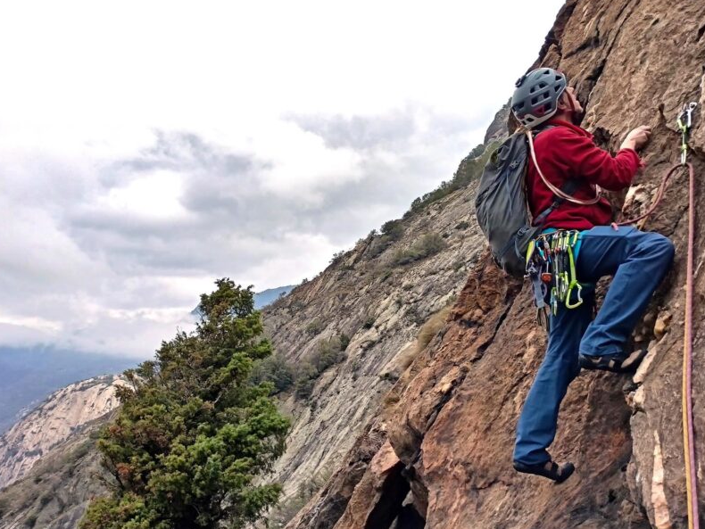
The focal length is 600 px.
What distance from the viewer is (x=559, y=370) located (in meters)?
4.30

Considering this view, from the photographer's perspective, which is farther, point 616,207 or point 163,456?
point 163,456

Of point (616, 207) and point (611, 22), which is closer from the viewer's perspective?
point (616, 207)

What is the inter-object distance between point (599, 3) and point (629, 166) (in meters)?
4.14

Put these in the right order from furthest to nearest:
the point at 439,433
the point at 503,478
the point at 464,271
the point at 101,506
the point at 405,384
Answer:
the point at 464,271 > the point at 101,506 > the point at 405,384 > the point at 439,433 > the point at 503,478

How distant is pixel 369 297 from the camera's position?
36640 millimetres

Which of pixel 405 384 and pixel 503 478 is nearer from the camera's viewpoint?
pixel 503 478

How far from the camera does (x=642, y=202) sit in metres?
4.75

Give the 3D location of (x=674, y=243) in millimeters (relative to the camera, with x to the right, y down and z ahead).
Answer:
(2311, -153, 4278)

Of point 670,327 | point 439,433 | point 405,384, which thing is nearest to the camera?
point 670,327

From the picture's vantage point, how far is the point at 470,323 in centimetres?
702

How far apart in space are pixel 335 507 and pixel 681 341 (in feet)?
24.7

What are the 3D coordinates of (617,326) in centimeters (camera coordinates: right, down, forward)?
(175, 41, 392)

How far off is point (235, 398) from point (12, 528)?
33.1 m

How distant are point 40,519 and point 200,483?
30.5 meters

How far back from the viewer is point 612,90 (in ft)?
19.5

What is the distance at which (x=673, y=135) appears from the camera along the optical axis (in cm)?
479

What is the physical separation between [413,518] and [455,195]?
40122 millimetres

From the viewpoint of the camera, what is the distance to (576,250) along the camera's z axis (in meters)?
4.13

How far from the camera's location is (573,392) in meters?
4.96

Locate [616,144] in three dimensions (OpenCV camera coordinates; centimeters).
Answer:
(240, -109, 545)

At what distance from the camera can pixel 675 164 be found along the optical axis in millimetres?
4576

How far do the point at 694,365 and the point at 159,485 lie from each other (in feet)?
42.2
